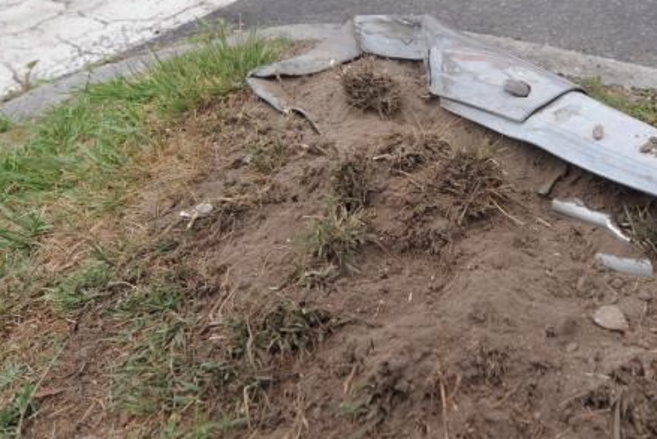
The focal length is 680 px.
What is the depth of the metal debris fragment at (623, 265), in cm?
141.7
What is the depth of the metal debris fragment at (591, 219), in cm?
155.4
